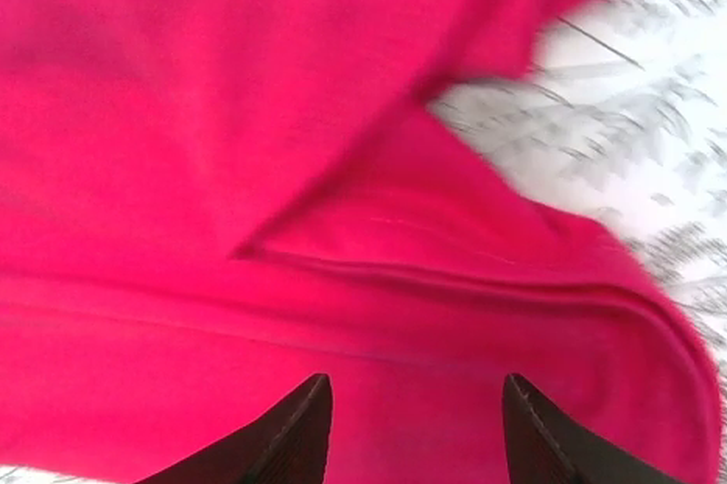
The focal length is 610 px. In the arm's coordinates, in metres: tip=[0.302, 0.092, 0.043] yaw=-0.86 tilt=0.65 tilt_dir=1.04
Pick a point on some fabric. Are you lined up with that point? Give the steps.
Fabric: at (200, 199)
Where the gripper would land if lowered vertically: (441, 349)
Offset right in the picture ≈ -0.071 m
Offset up in the picture ≈ 0.041 m
Picture right, in the arm's axes = (cos(yaw), sin(yaw)) = (cos(-0.86), sin(-0.86)) = (0.652, -0.758)
Picture up, in the arm's axes = (-sin(yaw), cos(yaw)) = (0.758, 0.652)
Move = offset right * picture right + offset up * picture up = -0.071 * (0.652, -0.758) + 0.041 * (0.758, 0.652) = (-0.015, 0.081) m
New position = tip + move = (0.302, 0.092) + (-0.015, 0.081) = (0.287, 0.173) m
Length of the move = sqrt((-0.015)^2 + 0.081^2) = 0.082 m
Lined up (within 0.02 m)? 0.082 >= 0.02, so no
